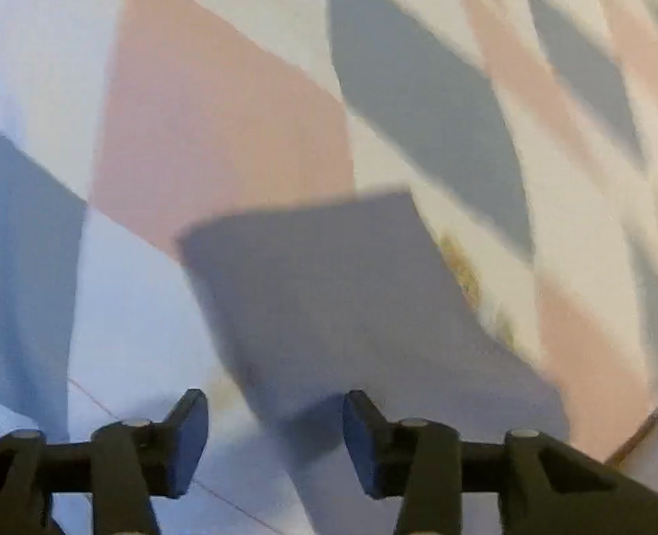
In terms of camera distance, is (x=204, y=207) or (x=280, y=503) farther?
(x=204, y=207)

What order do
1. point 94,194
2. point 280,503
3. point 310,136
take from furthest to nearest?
point 310,136
point 94,194
point 280,503

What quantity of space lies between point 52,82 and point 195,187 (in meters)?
0.09

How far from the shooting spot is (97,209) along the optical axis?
19.3 centimetres

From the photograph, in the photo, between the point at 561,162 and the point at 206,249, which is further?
the point at 561,162

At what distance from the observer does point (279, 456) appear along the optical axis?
0.18m

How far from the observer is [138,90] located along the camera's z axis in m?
0.21

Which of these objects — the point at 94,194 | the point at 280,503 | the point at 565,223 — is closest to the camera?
the point at 280,503

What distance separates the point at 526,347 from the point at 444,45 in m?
0.21

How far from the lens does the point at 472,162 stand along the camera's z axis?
283mm

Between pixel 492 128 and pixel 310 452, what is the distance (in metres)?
0.23

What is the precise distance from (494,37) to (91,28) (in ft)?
0.98

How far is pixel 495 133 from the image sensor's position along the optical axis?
303 millimetres

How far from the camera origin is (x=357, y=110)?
10.29 inches

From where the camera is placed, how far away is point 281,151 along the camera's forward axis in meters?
0.23

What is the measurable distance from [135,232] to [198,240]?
0.087ft

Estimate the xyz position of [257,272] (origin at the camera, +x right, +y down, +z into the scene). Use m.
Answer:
(-0.028, 0.002, 0.196)

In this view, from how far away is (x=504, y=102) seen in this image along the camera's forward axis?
32.3 cm

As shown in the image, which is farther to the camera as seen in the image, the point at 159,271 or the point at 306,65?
the point at 306,65

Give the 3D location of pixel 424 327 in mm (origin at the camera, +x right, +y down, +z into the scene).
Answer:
(40, 25, 210)

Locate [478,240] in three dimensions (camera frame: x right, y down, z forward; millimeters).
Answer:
(79, -14, 261)

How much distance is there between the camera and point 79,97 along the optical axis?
0.21 metres

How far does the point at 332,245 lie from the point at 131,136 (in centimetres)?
10.0
